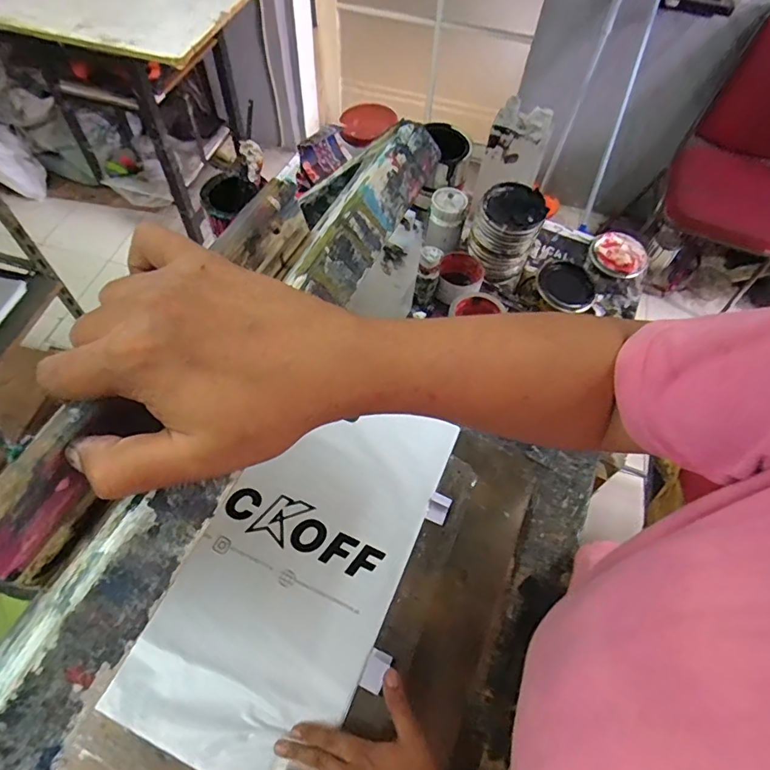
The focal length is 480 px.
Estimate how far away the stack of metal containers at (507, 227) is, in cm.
81.1
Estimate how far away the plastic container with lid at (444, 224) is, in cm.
84.1
